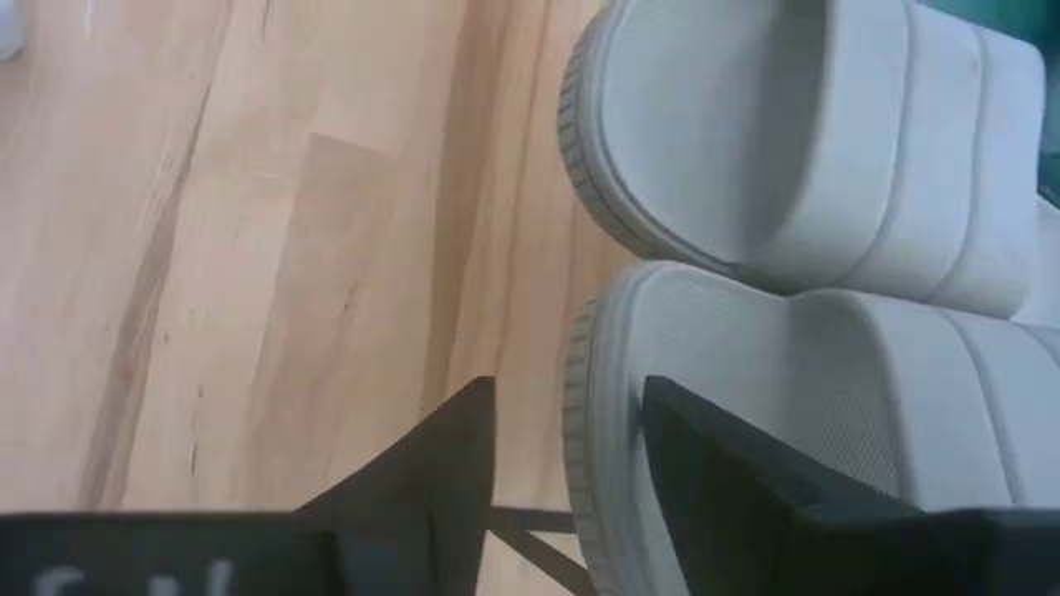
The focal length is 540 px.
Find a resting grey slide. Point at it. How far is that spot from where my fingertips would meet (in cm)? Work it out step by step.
Where the fingertips would meet: at (577, 394), depth ≈ 10.9 cm
Resting grey slide: at (800, 134), depth ≈ 14.5 cm
Ahead = object depth - fingertip depth = 14.5 - 10.9 = 3.6 cm
Right of the fingertips ≈ 6.4 cm
Down from the fingertips ≈ -6.4 cm
Total distance = sqrt(ahead^2 + right^2 + down^2) = sqrt(3.6^2 + 6.4^2 + (-6.4)^2) = 9.7 cm
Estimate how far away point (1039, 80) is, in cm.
15.4
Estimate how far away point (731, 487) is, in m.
0.071
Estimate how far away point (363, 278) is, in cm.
27.1
